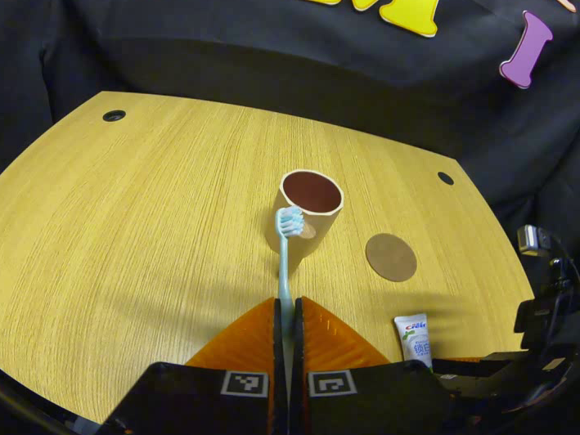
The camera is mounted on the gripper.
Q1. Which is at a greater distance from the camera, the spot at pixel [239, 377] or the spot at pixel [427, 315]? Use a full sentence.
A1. Of the pair the spot at pixel [239, 377] and the spot at pixel [427, 315], the one farther out is the spot at pixel [427, 315].

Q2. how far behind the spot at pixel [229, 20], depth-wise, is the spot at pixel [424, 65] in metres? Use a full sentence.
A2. Relative to the spot at pixel [229, 20], the spot at pixel [424, 65] is further back by 0.067 metres.

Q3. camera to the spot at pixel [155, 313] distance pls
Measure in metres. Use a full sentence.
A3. From the viewpoint of this photo, the spot at pixel [155, 313] is 0.232 metres away.

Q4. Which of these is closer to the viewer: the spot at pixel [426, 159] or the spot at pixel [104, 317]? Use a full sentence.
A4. When the spot at pixel [426, 159] and the spot at pixel [104, 317] are compared by distance to the camera, the closer is the spot at pixel [104, 317].

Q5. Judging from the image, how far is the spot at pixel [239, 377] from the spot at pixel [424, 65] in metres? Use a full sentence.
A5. The vector from the spot at pixel [239, 377] to the spot at pixel [424, 65] has a length of 0.662 metres.

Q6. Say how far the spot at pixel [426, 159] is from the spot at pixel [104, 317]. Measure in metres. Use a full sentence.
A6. Measured point to point, the spot at pixel [426, 159] and the spot at pixel [104, 317] are 0.742 metres apart.

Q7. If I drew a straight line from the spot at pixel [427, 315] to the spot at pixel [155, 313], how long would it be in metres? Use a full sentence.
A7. The distance of the spot at pixel [427, 315] from the spot at pixel [155, 313] is about 0.329 metres.

